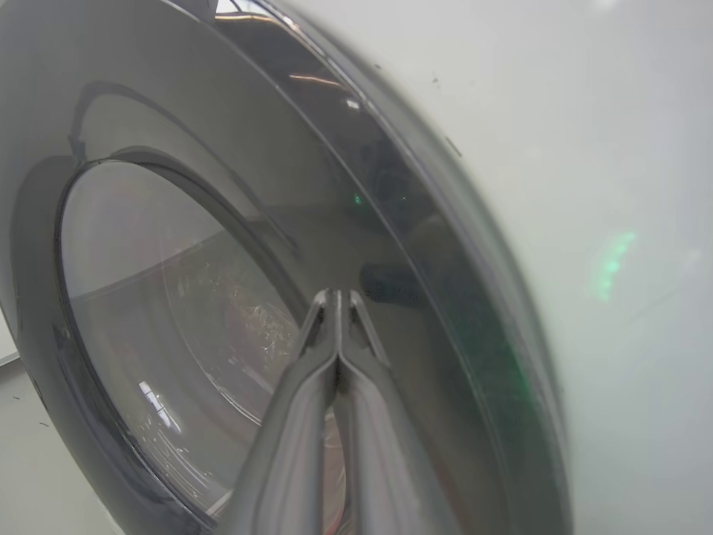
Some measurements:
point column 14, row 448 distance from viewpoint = 652 mm.
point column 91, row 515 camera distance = 537 mm.
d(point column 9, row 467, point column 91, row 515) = 248 mm.
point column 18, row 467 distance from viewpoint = 611 mm.
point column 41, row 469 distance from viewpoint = 614 mm.
